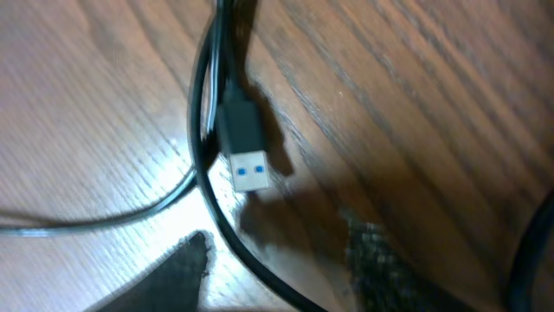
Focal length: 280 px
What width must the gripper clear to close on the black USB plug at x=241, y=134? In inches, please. 0.6 inches
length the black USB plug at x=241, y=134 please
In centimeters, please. 3.6 centimeters
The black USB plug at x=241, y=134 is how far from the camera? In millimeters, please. 94 millimeters
